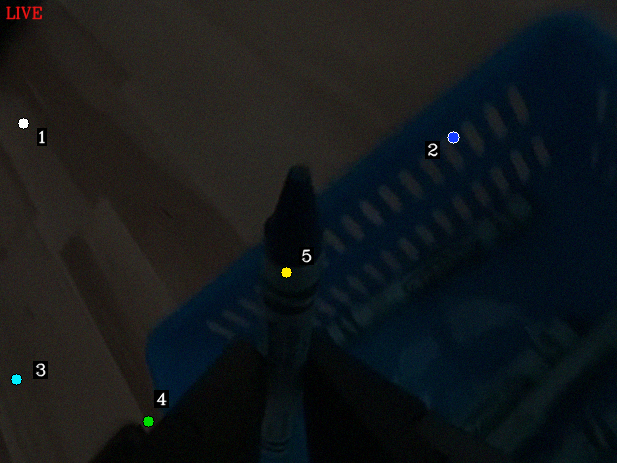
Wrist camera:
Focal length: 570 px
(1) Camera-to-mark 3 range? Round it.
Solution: 29 cm
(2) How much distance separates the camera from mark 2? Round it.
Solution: 17 cm
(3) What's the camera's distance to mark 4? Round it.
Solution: 24 cm
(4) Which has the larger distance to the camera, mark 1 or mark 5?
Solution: Mark 1
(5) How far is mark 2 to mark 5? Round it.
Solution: 10 cm
